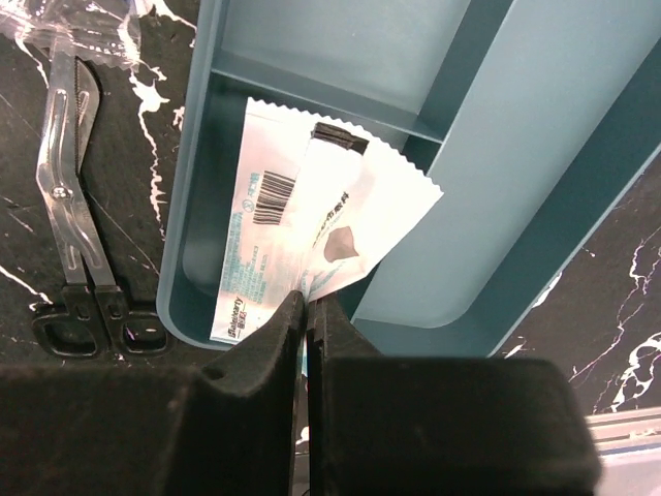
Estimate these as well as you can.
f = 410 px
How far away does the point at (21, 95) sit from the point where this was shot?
0.127 m
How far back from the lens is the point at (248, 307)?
0.152 m
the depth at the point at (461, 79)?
0.125 m
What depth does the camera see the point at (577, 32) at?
0.139 m
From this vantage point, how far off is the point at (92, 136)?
0.138 m
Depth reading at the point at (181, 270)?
0.165 m
